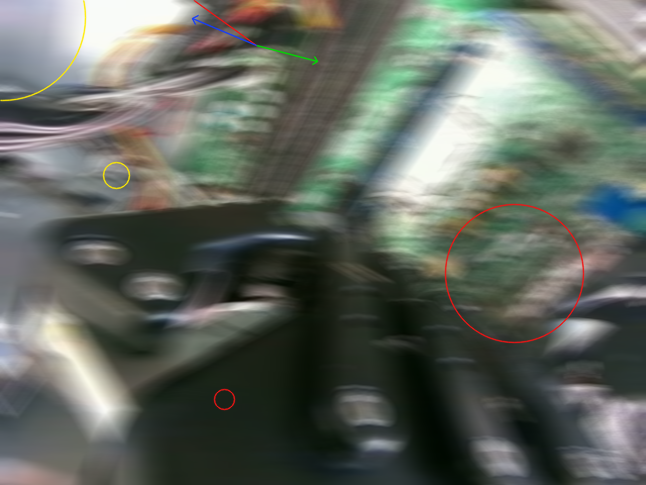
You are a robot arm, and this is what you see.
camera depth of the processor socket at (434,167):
22.5 cm
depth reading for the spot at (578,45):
14.7 cm
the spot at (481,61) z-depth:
20.0 cm
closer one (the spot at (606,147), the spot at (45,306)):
the spot at (45,306)
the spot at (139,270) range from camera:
7.2 cm
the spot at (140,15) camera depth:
21.0 cm
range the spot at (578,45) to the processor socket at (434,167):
9.0 cm
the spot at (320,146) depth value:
22.3 cm
